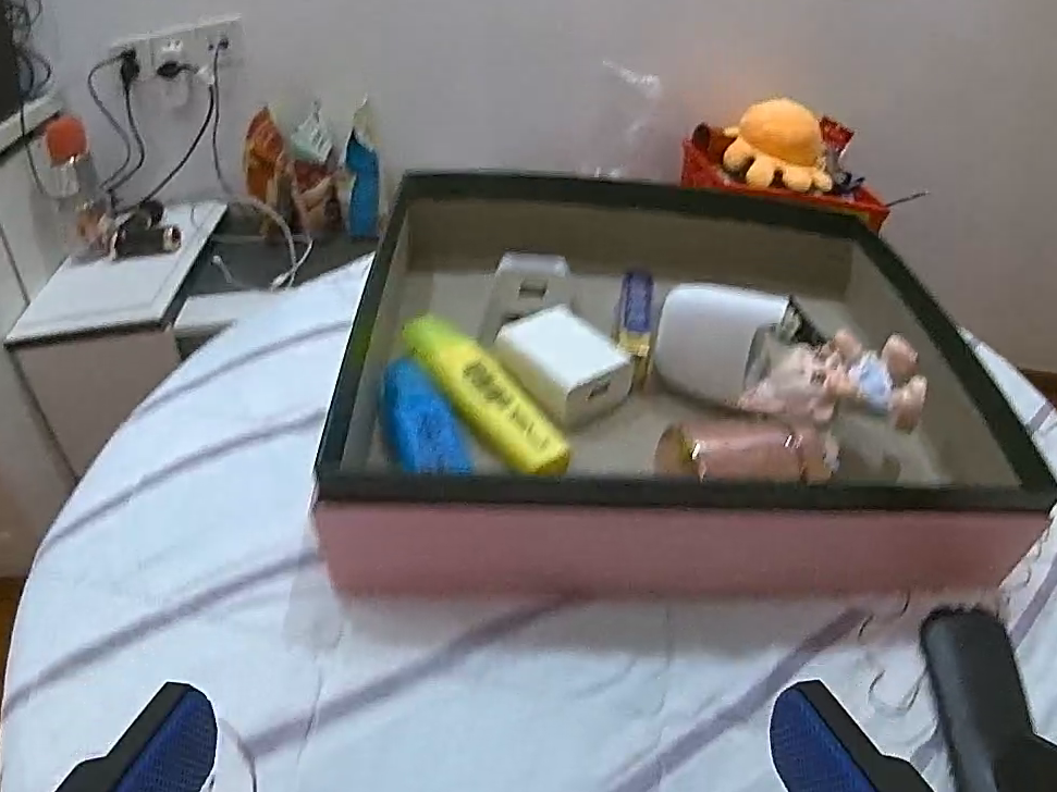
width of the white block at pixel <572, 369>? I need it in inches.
2.2 in
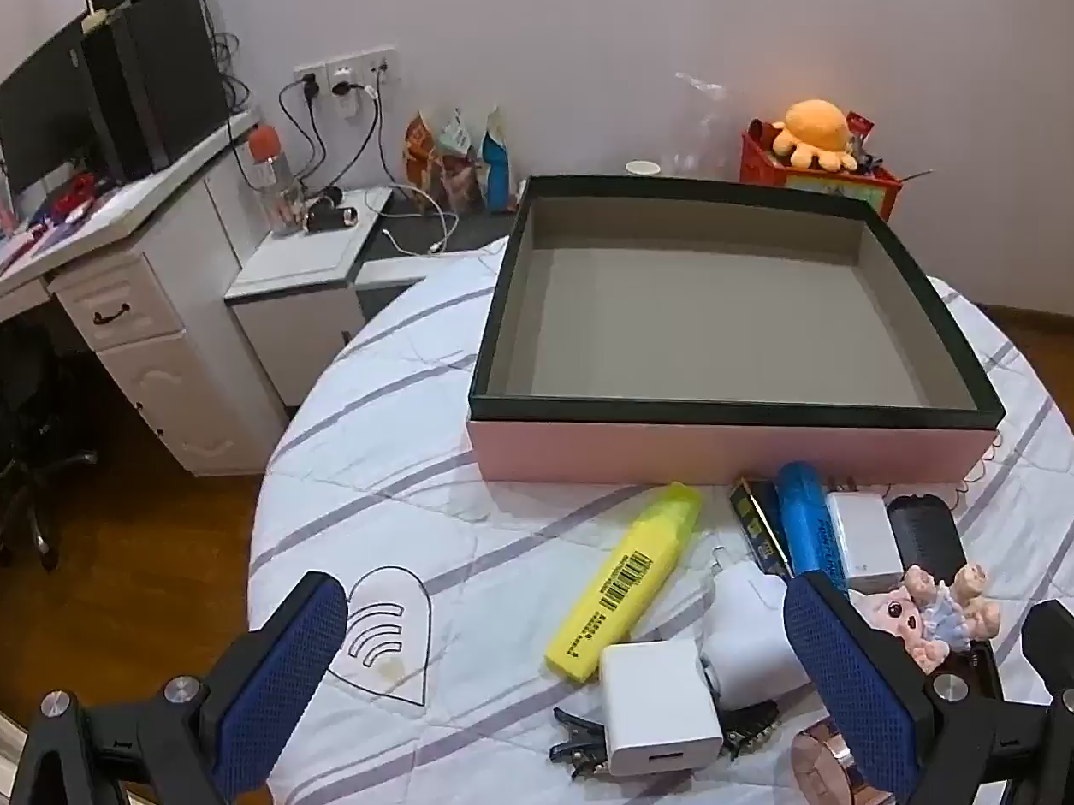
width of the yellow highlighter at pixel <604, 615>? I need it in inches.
1.0 in
